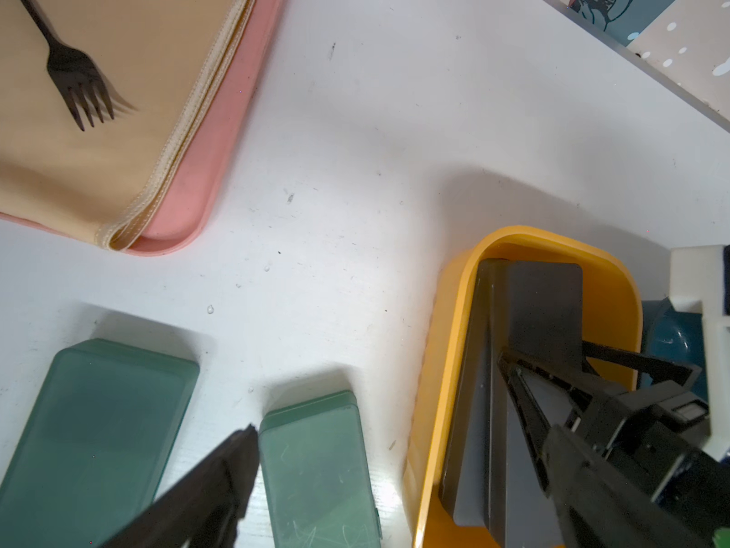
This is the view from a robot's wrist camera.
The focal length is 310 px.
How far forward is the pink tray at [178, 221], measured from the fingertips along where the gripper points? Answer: 137 millimeters ahead.
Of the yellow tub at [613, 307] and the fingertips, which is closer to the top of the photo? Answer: The yellow tub at [613, 307] is closer to the top edge than the fingertips.
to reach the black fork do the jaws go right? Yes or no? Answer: No
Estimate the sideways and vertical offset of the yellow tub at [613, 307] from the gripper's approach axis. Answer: The sideways and vertical offset from the gripper's axis to the yellow tub at [613, 307] is 157 millimeters right and 40 millimeters down.
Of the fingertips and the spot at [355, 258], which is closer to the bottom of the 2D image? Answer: The fingertips are closer to the bottom edge than the spot at [355, 258].
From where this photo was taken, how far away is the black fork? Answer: About 190 millimeters from the camera.
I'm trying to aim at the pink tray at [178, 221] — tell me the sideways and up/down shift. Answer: The move is 152 millimeters left and 20 millimeters up.
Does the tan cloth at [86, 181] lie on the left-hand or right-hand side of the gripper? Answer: For the tan cloth, it's left.
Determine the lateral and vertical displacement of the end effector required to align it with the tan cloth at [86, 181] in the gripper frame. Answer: To line the gripper up with the tan cloth at [86, 181] in its own frame, it should move 195 millimeters left and 47 millimeters up.
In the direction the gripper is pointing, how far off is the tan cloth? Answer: About 130 millimeters along the axis.
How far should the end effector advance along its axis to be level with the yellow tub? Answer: The yellow tub: 129 millimeters.
